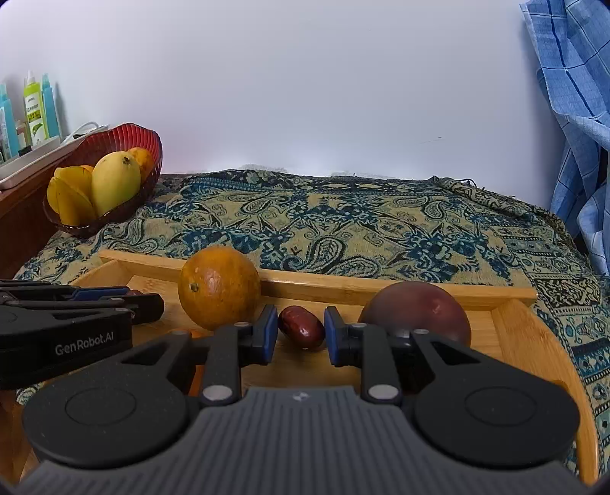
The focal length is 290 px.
Which side of the image would the red bowl @ (126, 136) move toward on its way to the smoother dark red date, the left or the right?
[A] right [B] left
A
Should the red bowl @ (126, 136) go down or up in the frame in order to reach the wooden tray @ (507, 330)?
[A] up [B] down
B
Which direction must the wooden tray @ (507, 330) be moved, horizontally, to be centred in the photograph?
[A] right [B] left
B
